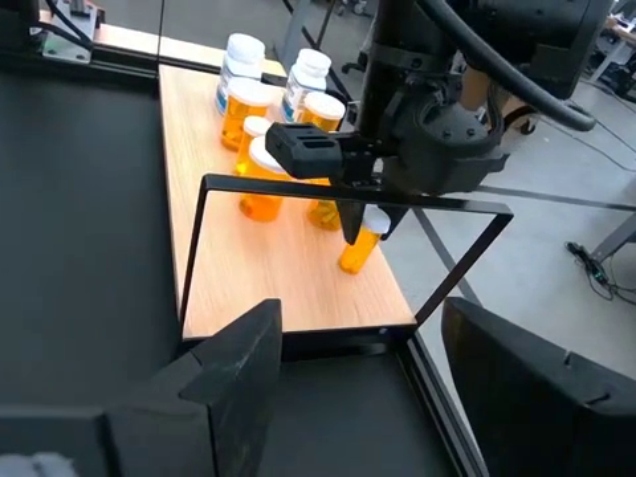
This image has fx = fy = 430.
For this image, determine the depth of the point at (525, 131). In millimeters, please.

About 3582 millimeters.

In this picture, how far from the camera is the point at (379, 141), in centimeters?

About 29.3 centimeters.

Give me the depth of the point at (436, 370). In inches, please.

About 14.9 inches.

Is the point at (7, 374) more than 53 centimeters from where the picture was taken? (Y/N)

N.

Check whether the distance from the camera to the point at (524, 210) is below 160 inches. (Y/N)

Y.

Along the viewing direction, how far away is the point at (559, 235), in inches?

About 99.1 inches.

